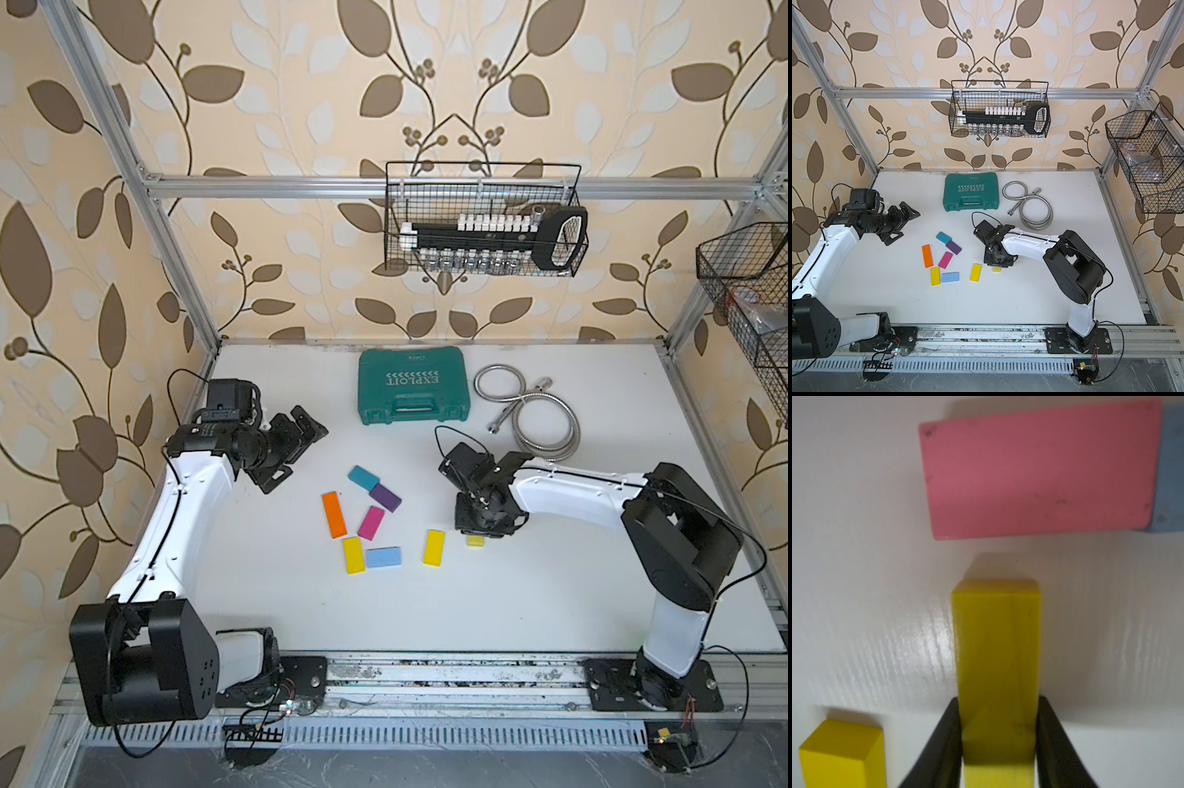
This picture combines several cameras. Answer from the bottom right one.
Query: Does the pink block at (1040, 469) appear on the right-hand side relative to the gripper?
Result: Yes
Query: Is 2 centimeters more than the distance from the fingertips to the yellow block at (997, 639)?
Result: No
